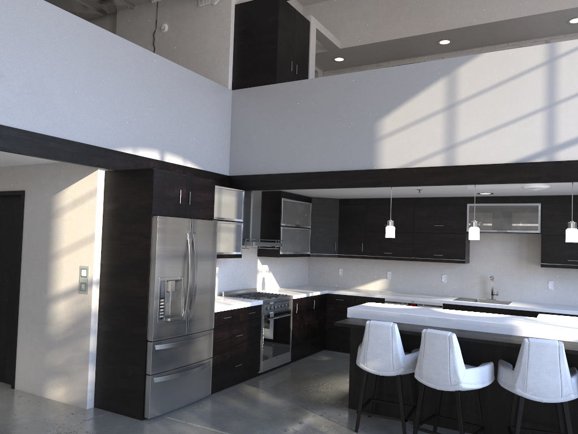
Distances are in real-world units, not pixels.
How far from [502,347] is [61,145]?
408 cm

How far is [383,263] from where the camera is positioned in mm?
7724

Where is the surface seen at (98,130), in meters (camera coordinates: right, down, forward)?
(-1.75, -0.87, 4.61)

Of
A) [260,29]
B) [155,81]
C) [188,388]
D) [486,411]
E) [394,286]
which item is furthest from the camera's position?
[394,286]

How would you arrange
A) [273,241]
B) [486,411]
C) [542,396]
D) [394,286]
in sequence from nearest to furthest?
1. [542,396]
2. [486,411]
3. [273,241]
4. [394,286]

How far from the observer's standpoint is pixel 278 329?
6200 mm

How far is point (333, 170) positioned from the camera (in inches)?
223

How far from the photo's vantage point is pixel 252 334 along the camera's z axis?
224 inches

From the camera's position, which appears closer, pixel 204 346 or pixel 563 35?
pixel 204 346

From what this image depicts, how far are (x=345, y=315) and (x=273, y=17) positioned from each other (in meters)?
4.15

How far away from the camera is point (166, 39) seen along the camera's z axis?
6.98m

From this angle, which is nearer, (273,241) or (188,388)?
(188,388)

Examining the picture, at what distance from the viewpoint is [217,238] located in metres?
5.62

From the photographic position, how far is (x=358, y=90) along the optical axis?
18.2ft

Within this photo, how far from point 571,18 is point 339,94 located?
135 inches

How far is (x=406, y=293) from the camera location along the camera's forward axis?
24.1ft

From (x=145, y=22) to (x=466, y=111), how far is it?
15.6 feet

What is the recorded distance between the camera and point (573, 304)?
6.46m

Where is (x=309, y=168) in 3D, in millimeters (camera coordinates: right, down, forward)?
(233, -650, 5811)

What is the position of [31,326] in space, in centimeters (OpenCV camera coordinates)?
(-256, 101, 499)

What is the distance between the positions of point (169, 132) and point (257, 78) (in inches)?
59.0

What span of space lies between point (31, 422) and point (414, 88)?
4.75 metres
